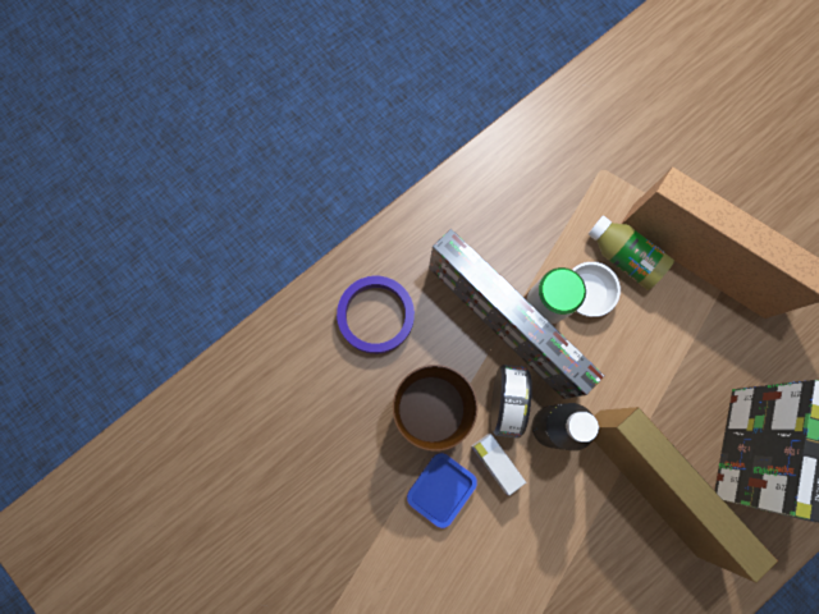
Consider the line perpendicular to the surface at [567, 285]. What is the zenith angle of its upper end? 0°
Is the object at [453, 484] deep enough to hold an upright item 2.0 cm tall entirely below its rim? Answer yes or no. no
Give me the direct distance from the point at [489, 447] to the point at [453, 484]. 7.0 cm
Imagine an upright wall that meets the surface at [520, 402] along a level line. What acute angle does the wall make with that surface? 87°
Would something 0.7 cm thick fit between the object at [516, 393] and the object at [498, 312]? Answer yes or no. yes
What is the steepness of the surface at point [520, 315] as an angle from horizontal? 0°
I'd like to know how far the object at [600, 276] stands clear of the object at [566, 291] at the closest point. 0.6 cm
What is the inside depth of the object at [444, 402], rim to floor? 9.3 cm
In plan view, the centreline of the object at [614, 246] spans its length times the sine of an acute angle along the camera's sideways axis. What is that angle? 54°
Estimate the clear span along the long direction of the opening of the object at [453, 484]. 6.4 cm
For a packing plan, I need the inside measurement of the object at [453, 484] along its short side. 5.1 cm
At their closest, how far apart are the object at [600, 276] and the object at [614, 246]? 1.1 cm
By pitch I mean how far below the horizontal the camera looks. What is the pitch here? 80°
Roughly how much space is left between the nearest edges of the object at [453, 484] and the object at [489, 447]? 1.9 cm
